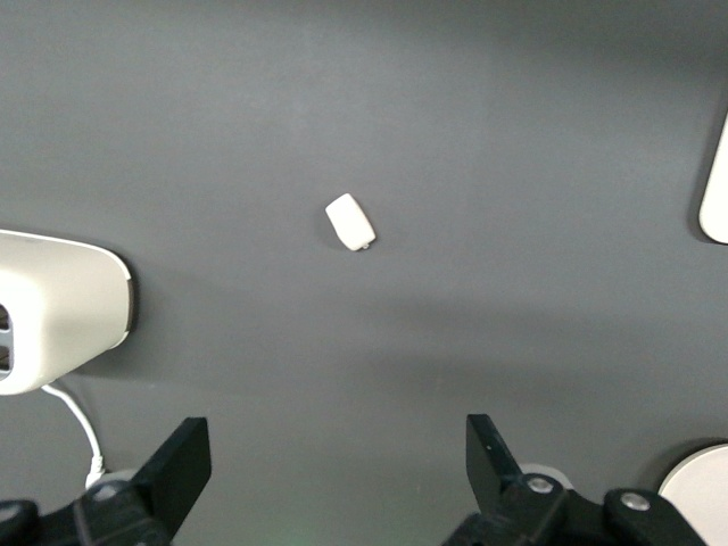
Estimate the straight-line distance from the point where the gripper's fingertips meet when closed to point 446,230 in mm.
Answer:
403

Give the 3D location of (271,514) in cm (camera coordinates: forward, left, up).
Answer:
(63.3, 13.9, -34.3)

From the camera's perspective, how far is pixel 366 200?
1.743 ft

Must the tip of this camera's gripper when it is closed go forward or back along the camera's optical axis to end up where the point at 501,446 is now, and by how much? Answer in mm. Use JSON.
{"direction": "back", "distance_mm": 38}

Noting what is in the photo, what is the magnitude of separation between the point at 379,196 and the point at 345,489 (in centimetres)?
40.8

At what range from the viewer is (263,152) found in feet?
1.724

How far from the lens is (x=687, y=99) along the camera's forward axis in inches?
19.25

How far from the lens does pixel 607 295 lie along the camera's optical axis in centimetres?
54.1

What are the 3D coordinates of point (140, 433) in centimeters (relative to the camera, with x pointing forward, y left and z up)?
(61.6, 32.0, -22.0)

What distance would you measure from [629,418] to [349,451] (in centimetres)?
37.3

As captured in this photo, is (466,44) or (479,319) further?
(479,319)

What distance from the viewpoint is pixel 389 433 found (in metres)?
0.595

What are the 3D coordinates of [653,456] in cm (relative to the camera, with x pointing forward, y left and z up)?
(58.3, -38.2, -23.9)

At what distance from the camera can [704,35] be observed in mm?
475

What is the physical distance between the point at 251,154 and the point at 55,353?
299 millimetres

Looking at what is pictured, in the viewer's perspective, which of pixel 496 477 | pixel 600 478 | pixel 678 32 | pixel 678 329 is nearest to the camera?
pixel 496 477

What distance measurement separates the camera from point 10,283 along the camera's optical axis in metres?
0.407

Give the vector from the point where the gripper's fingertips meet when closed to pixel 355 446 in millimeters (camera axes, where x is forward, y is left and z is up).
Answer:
(438, 6, -168)

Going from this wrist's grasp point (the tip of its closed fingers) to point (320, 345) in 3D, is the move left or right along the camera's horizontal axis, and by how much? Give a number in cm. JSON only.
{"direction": "left", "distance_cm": 5.1}

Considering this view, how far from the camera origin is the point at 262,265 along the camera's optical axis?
555mm

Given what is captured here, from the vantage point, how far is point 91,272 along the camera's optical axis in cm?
50.3

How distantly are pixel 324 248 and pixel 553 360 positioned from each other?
32.3cm

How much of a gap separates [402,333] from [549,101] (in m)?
0.324

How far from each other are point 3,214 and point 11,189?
3.5cm

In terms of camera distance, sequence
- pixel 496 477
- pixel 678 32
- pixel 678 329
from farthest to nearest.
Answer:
1. pixel 678 329
2. pixel 678 32
3. pixel 496 477

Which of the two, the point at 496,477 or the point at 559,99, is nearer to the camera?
the point at 496,477
